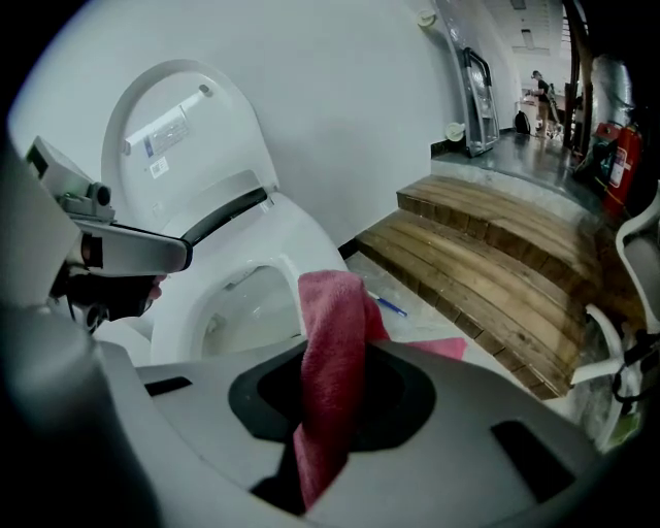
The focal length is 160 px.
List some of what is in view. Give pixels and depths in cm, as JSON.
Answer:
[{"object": "cloth", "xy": [333, 308], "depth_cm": 7.7}, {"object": "bowl", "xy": [248, 304], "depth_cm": 37.7}, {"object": "blue pen", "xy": [390, 304], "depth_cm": 57.7}]

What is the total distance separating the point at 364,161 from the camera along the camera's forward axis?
2.050ft

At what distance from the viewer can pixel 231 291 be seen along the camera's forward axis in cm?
34.1

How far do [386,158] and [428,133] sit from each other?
409mm

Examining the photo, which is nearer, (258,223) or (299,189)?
(258,223)

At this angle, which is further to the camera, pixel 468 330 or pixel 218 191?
pixel 468 330

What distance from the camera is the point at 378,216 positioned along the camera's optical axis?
0.82 m

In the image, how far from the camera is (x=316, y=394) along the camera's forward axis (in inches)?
2.59

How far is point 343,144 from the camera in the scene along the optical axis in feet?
1.79

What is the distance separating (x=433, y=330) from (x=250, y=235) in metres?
0.62

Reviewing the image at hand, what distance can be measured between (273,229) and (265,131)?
1.302 ft

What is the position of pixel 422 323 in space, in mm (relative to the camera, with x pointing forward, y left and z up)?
(489, -316, -228)

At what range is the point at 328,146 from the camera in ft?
1.72

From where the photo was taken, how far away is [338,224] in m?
0.73

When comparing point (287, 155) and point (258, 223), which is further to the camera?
point (287, 155)

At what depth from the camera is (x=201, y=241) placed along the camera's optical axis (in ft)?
0.89

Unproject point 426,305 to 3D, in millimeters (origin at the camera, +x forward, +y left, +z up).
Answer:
(523, -349, -174)

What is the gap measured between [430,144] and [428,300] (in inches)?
36.52
